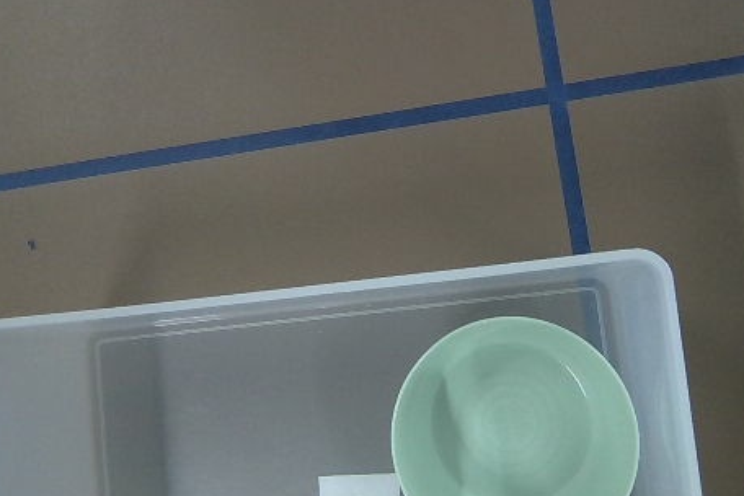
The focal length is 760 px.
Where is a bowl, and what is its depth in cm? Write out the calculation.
Position in the image: (513, 418)
Opposite edges: (392, 442), (638, 442)
Size in the image = 638 - 392 = 246 px
Physical size ≈ 12.4 cm
Depth = focal length · physical size / size in the image = 760 · 12.4 / 246 = 38.3 cm
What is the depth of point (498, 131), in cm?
43.0
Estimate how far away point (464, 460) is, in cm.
41.4
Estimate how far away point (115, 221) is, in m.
0.448
